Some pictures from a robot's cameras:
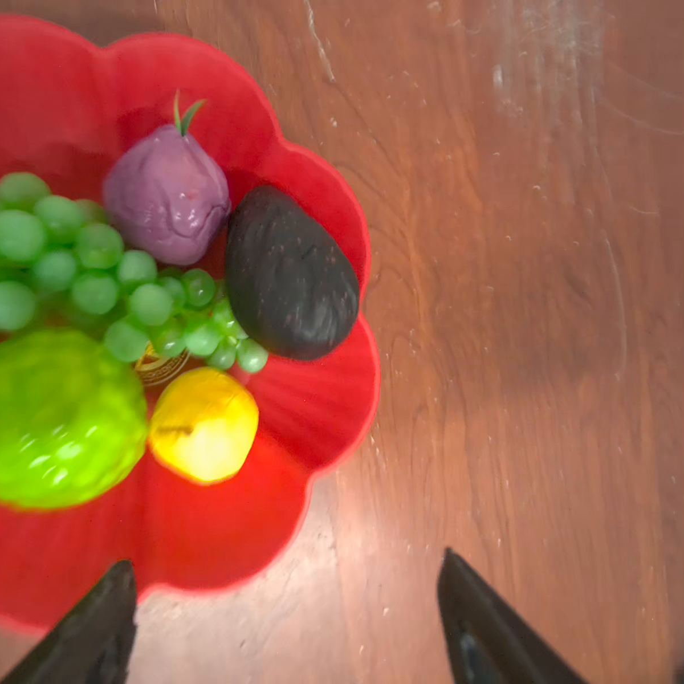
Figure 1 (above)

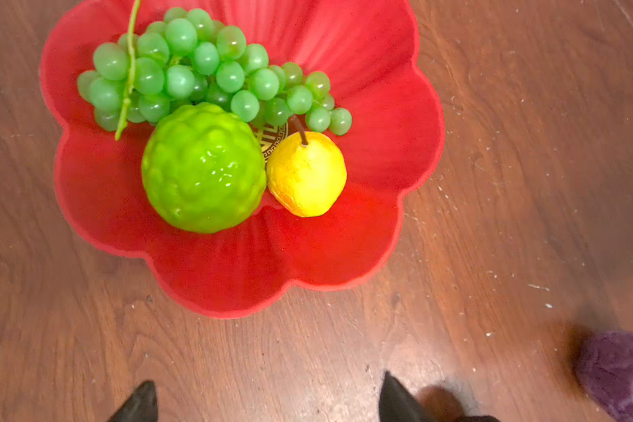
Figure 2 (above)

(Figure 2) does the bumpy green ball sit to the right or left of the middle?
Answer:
left
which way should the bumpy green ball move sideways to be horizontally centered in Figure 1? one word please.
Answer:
right
